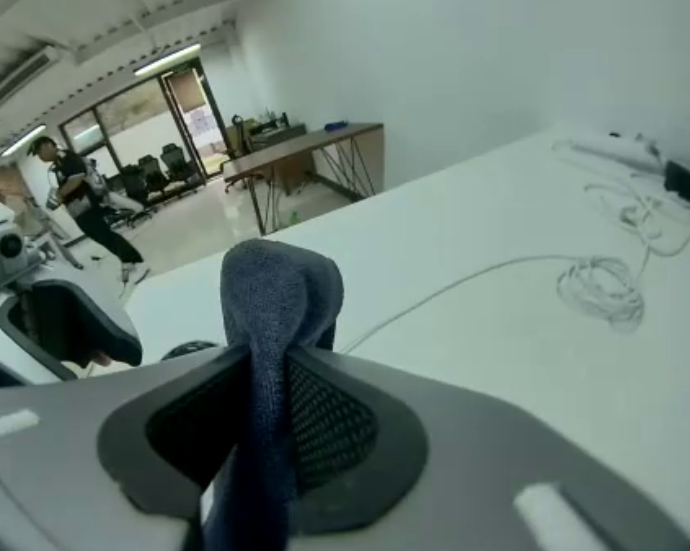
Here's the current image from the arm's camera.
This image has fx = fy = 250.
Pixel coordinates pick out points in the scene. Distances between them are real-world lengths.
how far apart the spot at <495, 240> and the spot at <132, 51>
roughly 4.47m
Depth of the cloth at <273, 372> from the viewer?
roughly 0.10m
What's the z-distance of the spot at <132, 51> from the camera?
roughly 1.67m
how far away is the spot at <495, 240> from the camera in this shot
roughly 0.32m
Not the pixel distance, the real one: how far is the cloth at <273, 372> from the spot at <387, 30>?
roughly 1.32m
Depth estimate for the spot at <294, 111>, please.
roughly 2.18m
Length of the straight line joining the spot at <155, 263> and the spot at <294, 111>?
roughly 2.13m
As seen in the photo, which lies farther from the camera: the spot at <387, 30> or the spot at <191, 243>?
the spot at <191, 243>
